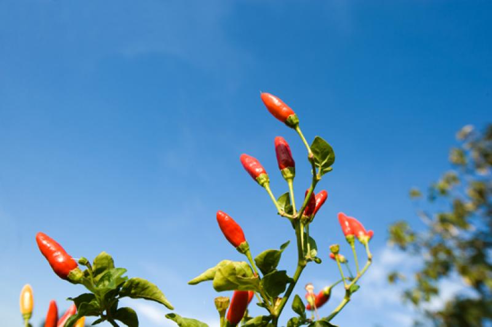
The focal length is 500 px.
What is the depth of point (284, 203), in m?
0.27
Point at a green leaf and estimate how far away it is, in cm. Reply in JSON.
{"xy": [144, 291], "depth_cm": 25.5}
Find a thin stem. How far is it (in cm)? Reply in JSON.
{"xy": [292, 194], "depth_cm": 26.0}
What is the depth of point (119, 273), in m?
0.25
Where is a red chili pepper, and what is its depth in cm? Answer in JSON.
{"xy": [56, 256], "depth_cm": 24.8}
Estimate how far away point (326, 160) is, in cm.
25.0
